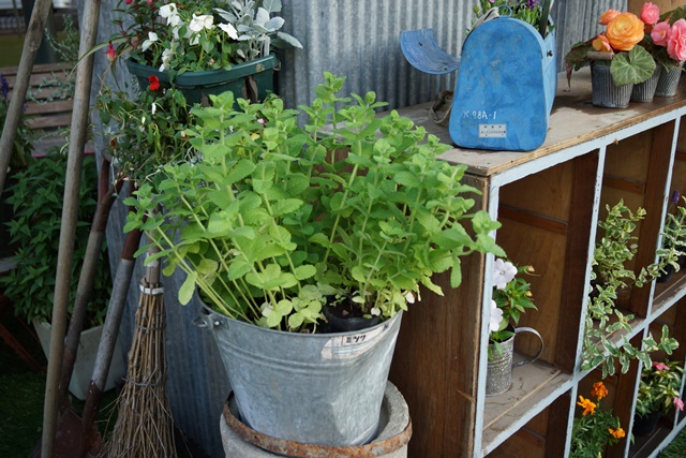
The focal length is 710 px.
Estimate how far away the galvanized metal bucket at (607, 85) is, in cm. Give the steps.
Endpoints: (604, 61), (604, 108)
Real span ≈ 13.1 cm
Span in the image = 108 - 61 = 47 px
Distance = focal length * real span / span in the image = 710 * 13.1 / 47 = 197.9 cm
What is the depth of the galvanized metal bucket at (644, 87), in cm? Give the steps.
Endpoints: (657, 64), (647, 102)
Real span ≈ 11.5 cm
Span in the image = sqrt((657 - 647)^2 + (102 - 64)^2) = 39 px
Distance = focal length * real span / span in the image = 710 * 11.5 / 39 = 209.4 cm
